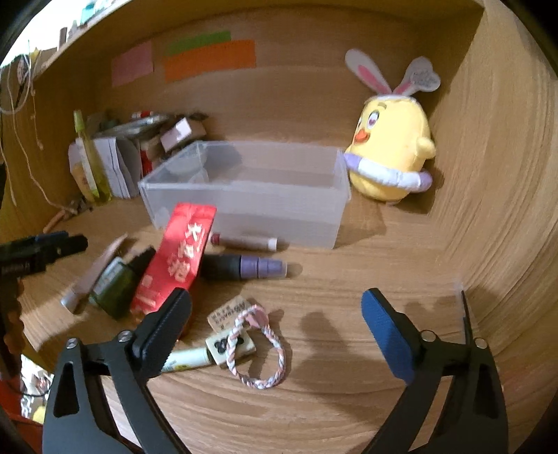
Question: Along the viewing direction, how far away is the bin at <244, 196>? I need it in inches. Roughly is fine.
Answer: Somewhere near 9 in.

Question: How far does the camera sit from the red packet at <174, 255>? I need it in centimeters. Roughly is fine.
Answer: Depth: 19 cm.

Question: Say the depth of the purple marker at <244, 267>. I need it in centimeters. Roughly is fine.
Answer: Maybe 21 cm.

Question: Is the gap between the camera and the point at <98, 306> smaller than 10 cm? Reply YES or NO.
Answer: NO.

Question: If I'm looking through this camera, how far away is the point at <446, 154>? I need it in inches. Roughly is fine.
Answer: Roughly 9 in.

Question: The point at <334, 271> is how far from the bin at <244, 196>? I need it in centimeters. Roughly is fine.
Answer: Around 13 cm.

